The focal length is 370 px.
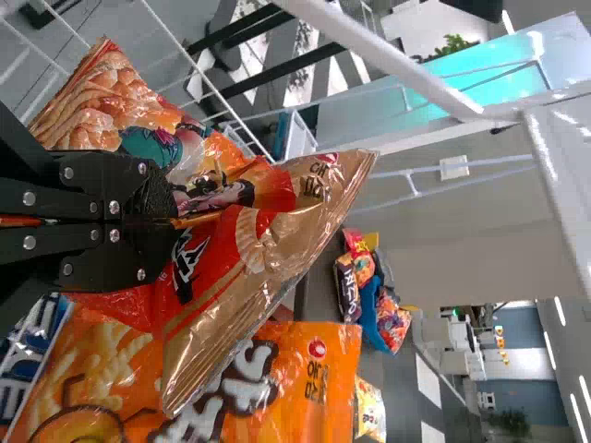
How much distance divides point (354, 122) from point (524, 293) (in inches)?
50.04

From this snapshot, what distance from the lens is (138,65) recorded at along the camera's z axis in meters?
1.662

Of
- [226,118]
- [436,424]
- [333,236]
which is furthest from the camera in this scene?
[436,424]

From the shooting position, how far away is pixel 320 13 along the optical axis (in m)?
0.263

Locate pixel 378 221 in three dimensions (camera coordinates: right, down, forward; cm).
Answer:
(36.6, 0.8, 170.4)

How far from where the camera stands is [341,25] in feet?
0.875

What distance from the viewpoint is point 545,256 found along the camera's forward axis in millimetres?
1534

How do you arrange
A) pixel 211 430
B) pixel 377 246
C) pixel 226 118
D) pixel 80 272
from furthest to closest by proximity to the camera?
pixel 226 118, pixel 377 246, pixel 211 430, pixel 80 272

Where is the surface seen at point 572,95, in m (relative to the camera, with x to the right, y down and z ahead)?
(0.221, -0.101, 0.292)

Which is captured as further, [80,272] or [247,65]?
[247,65]

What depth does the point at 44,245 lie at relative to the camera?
0.111 metres

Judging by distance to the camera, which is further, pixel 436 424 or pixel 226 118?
pixel 436 424

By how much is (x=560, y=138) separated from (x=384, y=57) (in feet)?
0.489

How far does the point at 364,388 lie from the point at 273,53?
2.653 metres

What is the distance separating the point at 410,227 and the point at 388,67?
1392 mm

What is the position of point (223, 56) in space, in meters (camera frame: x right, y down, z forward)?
(-0.470, -1.012, 2.248)

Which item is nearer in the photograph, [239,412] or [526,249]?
[239,412]

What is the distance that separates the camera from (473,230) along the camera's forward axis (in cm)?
146.6

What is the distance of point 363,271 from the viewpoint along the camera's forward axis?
51.95 inches

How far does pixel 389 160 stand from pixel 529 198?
2.275 feet

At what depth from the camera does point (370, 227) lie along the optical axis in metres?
1.709

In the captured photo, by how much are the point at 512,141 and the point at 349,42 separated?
61.70 inches

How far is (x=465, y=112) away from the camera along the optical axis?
31.7 centimetres
